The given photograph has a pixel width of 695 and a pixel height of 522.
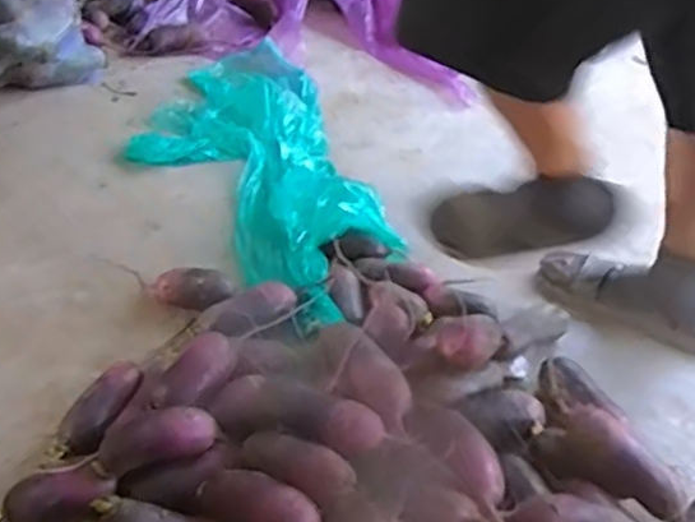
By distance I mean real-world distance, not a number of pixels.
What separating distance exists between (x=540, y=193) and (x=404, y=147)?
22.83 inches

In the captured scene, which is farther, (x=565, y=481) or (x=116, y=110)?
(x=116, y=110)

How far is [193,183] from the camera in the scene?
1355 millimetres

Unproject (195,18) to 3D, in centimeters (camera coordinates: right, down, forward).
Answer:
(-36.4, -57.9, 174.0)

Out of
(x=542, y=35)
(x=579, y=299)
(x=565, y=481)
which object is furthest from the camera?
(x=579, y=299)

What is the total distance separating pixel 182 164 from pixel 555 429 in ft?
2.497

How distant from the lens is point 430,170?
161.1 centimetres

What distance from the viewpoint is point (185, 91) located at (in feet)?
5.140

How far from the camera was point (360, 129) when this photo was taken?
154.6 cm

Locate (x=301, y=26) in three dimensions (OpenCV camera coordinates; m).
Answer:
(-0.111, -0.555, 1.753)

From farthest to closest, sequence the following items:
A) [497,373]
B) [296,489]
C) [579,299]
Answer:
[579,299] → [497,373] → [296,489]

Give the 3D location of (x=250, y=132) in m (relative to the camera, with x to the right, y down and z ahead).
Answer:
(-0.193, -0.254, 1.466)

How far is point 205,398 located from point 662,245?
0.699 meters

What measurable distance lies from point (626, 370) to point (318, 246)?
1.557 feet

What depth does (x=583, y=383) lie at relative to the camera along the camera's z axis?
3.531 feet

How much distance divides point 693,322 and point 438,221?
0.392m

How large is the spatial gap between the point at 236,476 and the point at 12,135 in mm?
899

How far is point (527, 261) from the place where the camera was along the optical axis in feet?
4.113

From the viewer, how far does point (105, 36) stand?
5.543 feet

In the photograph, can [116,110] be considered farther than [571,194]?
Yes

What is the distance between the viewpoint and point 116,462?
885 mm

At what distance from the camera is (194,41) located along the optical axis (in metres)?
1.696
